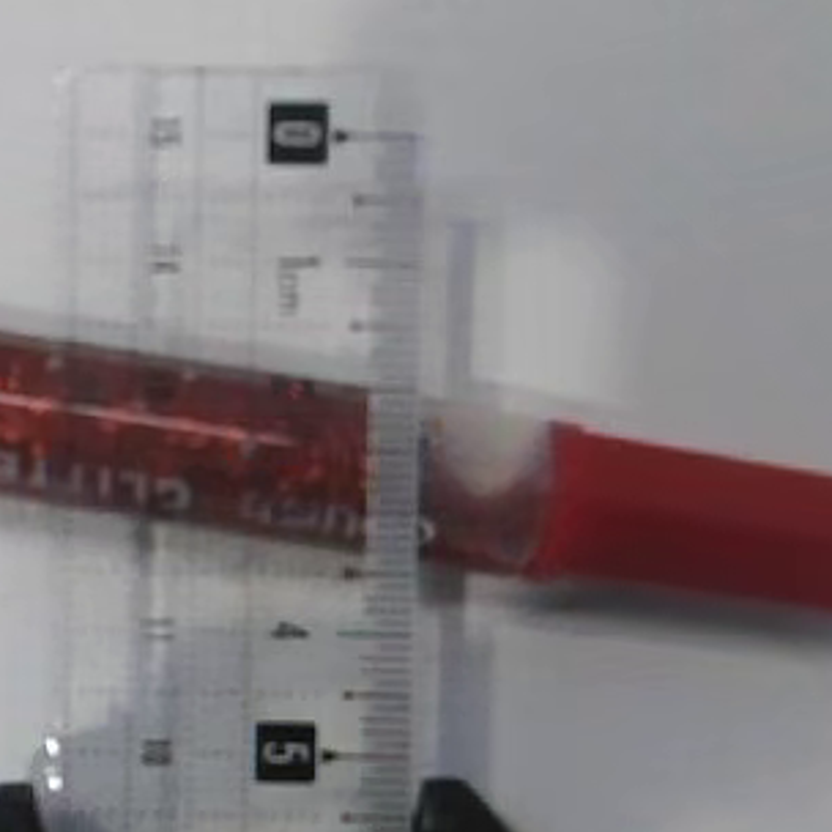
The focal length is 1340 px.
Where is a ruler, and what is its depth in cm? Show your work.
Location: (231, 767)
Edges: (58, 657), (411, 660)
Apparent span = √((411 - 58)² + (660 - 657)²) = 353 px
Physical span ≈ 3.1 cm
Depth = focal length × physical span / apparent span = 1340 × 3.1 / 353 = 11.8 cm
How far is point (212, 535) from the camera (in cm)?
11.5
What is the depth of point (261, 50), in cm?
12.3
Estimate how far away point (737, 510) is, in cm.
11.2
